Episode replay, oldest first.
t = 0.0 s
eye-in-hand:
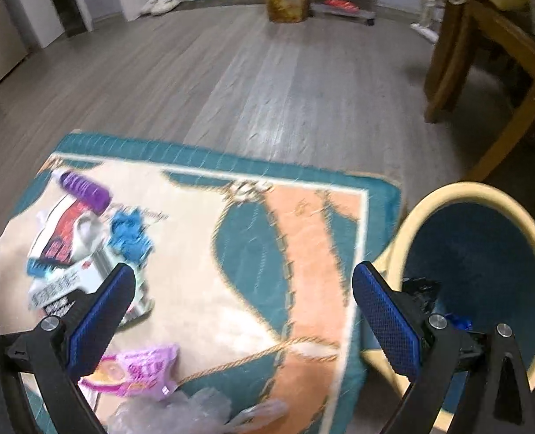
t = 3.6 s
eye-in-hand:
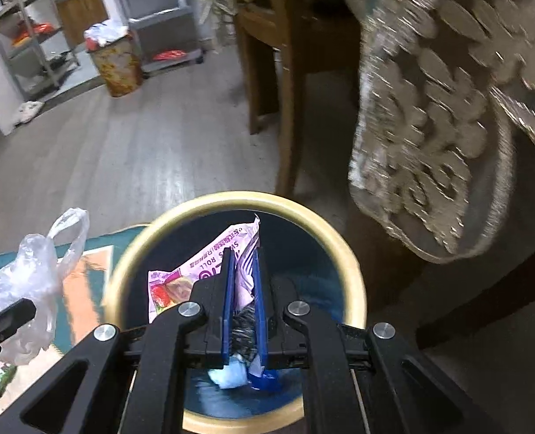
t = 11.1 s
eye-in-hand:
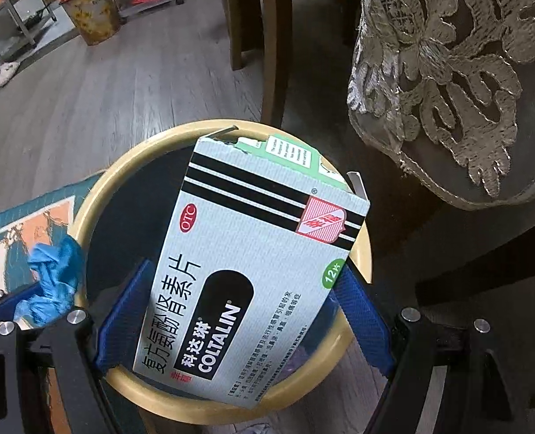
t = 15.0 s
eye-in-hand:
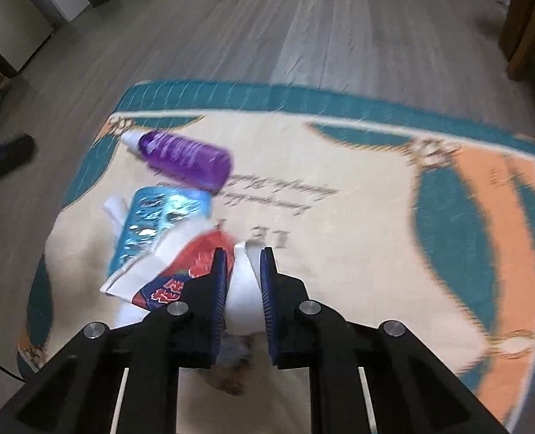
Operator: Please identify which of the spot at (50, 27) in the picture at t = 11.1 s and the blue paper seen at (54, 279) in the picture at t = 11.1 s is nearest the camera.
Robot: The blue paper seen at (54, 279) in the picture at t = 11.1 s.
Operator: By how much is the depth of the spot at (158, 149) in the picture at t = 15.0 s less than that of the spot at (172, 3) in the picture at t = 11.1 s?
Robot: 29.0 inches.
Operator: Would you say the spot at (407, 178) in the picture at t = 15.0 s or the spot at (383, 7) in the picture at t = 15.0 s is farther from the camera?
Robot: The spot at (383, 7) in the picture at t = 15.0 s.
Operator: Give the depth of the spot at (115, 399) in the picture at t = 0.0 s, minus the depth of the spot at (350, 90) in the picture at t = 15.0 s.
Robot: -12.8 inches.
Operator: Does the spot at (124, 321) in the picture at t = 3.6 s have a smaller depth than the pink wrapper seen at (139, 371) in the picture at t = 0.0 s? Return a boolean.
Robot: False
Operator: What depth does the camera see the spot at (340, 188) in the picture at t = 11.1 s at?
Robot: 3.8 inches.
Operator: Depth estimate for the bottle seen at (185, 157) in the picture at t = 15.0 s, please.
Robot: 7.7 inches.
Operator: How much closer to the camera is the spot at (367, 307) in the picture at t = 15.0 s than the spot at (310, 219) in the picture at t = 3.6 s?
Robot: 4.6 inches.
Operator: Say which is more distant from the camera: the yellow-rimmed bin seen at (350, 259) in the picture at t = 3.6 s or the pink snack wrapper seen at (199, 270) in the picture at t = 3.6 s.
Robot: The yellow-rimmed bin.
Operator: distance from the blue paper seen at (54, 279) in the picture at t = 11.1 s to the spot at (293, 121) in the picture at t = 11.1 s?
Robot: 21.8 inches.
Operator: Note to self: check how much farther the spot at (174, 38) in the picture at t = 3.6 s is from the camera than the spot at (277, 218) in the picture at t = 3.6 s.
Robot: 33.3 inches.
